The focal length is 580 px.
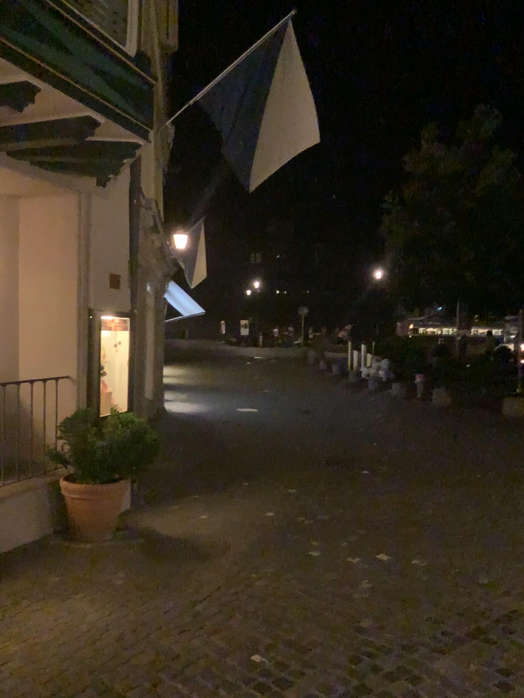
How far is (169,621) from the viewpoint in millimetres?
3340

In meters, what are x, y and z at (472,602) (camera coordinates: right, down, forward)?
(1.36, 1.68, 3.73)

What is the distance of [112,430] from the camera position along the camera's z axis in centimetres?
468

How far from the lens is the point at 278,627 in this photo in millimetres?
3309

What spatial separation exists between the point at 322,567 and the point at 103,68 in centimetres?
374

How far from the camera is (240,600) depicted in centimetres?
365

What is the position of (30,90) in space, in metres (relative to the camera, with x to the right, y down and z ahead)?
(-1.34, -1.46, 3.37)

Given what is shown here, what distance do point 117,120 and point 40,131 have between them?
1.71ft

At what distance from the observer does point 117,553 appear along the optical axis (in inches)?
172

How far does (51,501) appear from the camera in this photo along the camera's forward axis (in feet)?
15.9

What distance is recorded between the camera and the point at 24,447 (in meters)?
4.75

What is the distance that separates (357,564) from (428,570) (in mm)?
509

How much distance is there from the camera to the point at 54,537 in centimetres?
467

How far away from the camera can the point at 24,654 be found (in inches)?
116

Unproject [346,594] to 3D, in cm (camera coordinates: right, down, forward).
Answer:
(56, 165, 378)
